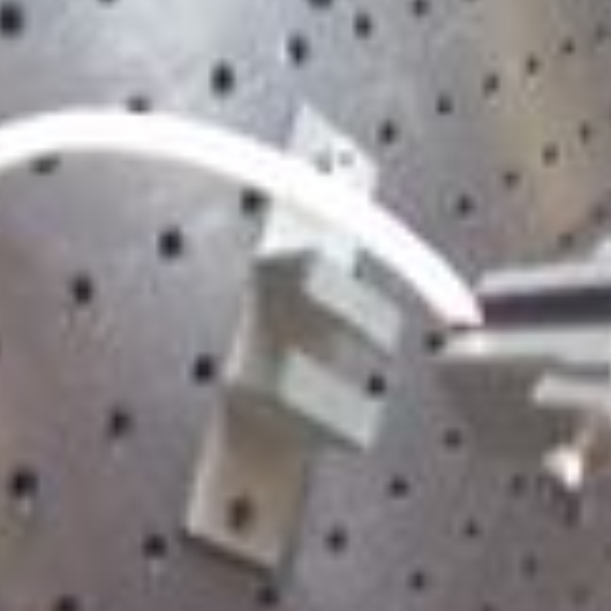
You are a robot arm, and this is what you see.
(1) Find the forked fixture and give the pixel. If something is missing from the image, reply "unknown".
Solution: (290, 396)
